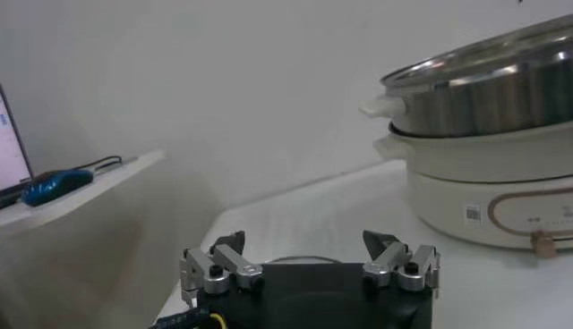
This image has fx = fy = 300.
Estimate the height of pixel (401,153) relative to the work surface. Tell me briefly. Pixel (401,153) is 125mm above the work surface.
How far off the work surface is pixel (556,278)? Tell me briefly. Measured up from the work surface, pixel (556,278) is at 0mm.
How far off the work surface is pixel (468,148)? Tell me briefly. Measured up from the work surface, pixel (468,148) is at 132mm.
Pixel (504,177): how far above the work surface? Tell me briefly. Pixel (504,177) is 96mm above the work surface.
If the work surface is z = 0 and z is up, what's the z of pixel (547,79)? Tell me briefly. Measured up from the work surface, pixel (547,79) is at 188mm.
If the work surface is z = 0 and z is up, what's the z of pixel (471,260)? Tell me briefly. Pixel (471,260) is 0mm above the work surface.
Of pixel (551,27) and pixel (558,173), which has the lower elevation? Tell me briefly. The one that's lower is pixel (558,173).
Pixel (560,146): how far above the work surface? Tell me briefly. Pixel (560,146) is 124mm above the work surface.
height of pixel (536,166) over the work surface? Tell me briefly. Relative to the work surface, the height of pixel (536,166) is 106mm.
